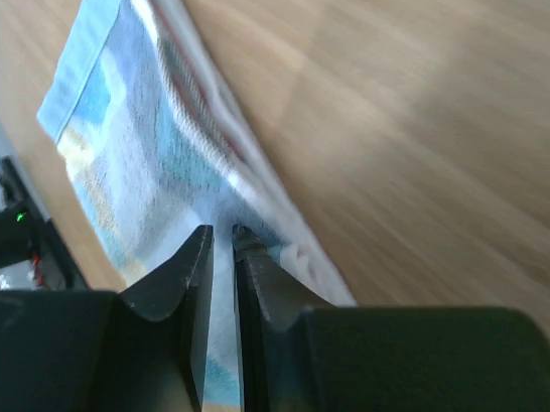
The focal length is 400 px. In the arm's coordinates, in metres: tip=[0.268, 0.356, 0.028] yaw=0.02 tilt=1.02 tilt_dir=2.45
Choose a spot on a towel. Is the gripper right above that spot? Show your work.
Towel: at (141, 116)
Where the gripper would land: (230, 231)
Error right in the picture ≈ -0.057 m
Error up in the picture ≈ 0.039 m
Picture right, in the arm's axes = (cos(yaw), sin(yaw)) = (cos(0.02), sin(0.02)) = (1.000, 0.020)
Picture up, in the arm's axes = (-sin(yaw), cos(yaw)) = (-0.020, 1.000)
Move = error right · picture right + error up · picture up = -0.057 · (1.000, 0.020) + 0.039 · (-0.020, 1.000) = (-0.058, 0.038) m
Target = tip + move = (0.268, 0.356) + (-0.058, 0.038) = (0.210, 0.394) m
Length of the move = √((-0.058)² + 0.038²) = 0.069 m
Lined up (within 0.02 m)? 0.069 ≥ 0.02, so no
